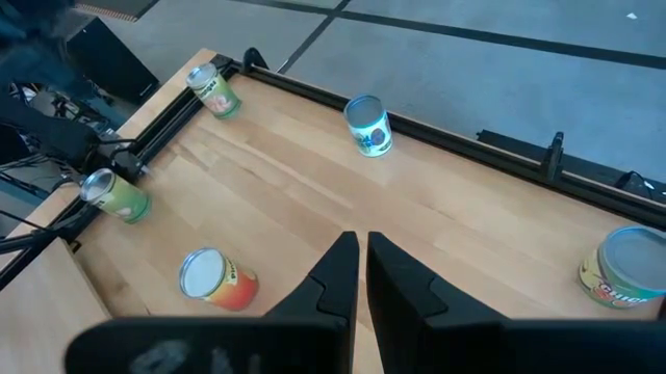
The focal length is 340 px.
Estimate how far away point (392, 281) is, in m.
0.070
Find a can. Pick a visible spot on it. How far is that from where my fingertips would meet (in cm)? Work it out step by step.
Where the fingertips would meet: at (365, 242), depth ≈ 10.9 cm
Can: at (366, 115), depth ≈ 51.7 cm
Forward = object depth - fingertip depth = 51.7 - 10.9 = 40.8 cm
Right of the fingertips ≈ 4.1 cm
Down from the fingertips ≈ -12.4 cm
Straight-line distance = √(forward² + right² + down²) = √(40.8² + 4.1² + (-12.4)²) = 42.8 cm
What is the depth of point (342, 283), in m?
0.067
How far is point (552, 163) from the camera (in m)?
0.436
